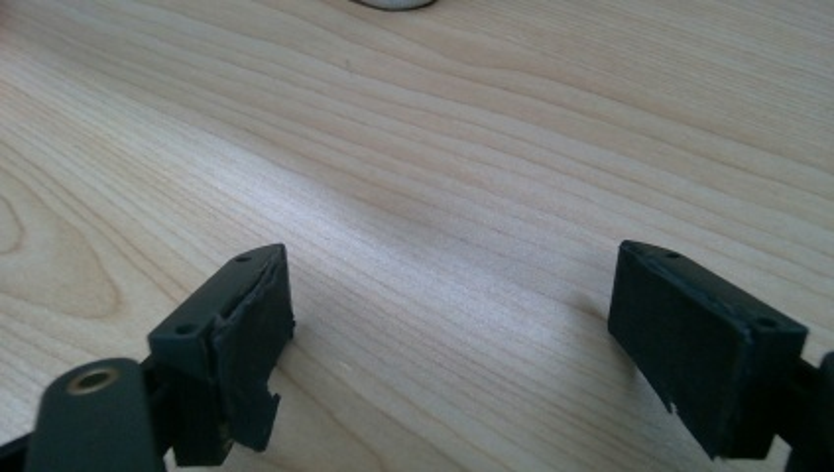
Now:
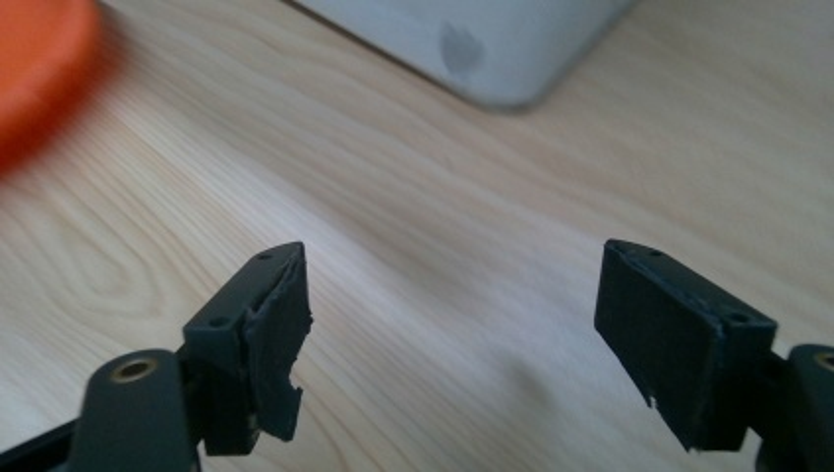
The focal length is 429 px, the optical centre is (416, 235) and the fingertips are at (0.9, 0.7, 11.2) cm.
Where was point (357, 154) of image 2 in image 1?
[248, 67]
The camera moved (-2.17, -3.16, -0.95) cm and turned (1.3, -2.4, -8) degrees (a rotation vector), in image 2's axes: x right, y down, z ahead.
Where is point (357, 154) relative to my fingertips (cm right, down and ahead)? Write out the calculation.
Match in image 1: (248, 67)
Lens distortion: small
Without the rotation = (248, 67) rotated by (-1.3, 2.4, 8) degrees = (293, 60)
Parallax in y = 60 - 154 = -94 px
Pixels from centre = 60 - 235 = -175 px
Depth = (focal length · move down - pixels from centre · move ahead) / parallax = (429 · (-3.16) - (-175) · (-0.95)) / (-94) = (-1355.64 - 166.25) / (-94) = -1521.89 / (-94) = 16.2 cm
Right of the camera = (x - centre x) · depth / focal length = (357 - 416) · 16.2 / 429 = -2.2 cm
Down from the camera = (y - centre y) · depth / focal length = (154 - 235) · 16.2 / 429 = -3.1 cm
Offset = (right, down, depth) - fingertips = (-2.2, -3.1, 16.2) - (0.9, 0.7, 11.2) = (-3.1, -3.8, 5.0) cm
Between the fingers? no
